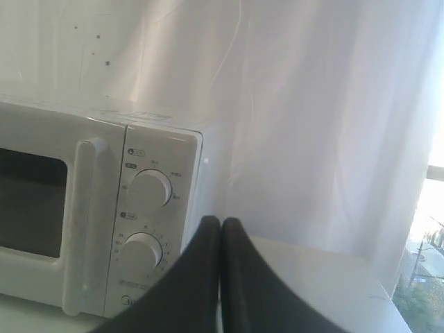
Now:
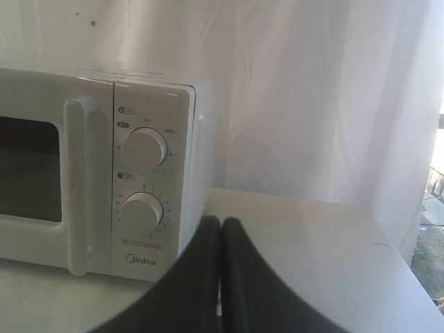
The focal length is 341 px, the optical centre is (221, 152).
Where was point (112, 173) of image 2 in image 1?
[115, 212]
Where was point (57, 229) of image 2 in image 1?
[54, 265]
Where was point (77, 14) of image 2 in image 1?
[93, 54]
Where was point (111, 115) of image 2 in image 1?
[120, 156]
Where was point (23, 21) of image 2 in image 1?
[41, 57]
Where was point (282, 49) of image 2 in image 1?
[286, 98]
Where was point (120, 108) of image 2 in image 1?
[129, 150]
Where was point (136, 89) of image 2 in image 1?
[146, 132]
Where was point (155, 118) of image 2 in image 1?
[162, 162]
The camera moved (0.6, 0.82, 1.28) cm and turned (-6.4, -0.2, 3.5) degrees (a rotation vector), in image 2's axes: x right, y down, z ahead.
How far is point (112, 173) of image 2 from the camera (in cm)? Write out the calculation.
Same point in image 1: (115, 212)
Lens distortion: small
Without the rotation = (115, 212) rotated by (6.4, 0.2, -3.5) degrees = (120, 180)
Disparity in x = 120 - 112 = 8 px, too small to triangulate
Depth by eye ≈ 39.1 cm
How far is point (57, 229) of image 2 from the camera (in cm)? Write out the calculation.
Same point in image 1: (54, 265)
Lens distortion: small
Without the rotation = (54, 265) rotated by (6.4, 0.2, -3.5) degrees = (66, 233)
Disparity in x = 66 - 57 = 9 px, too small to triangulate
Depth by eye ≈ 43.0 cm
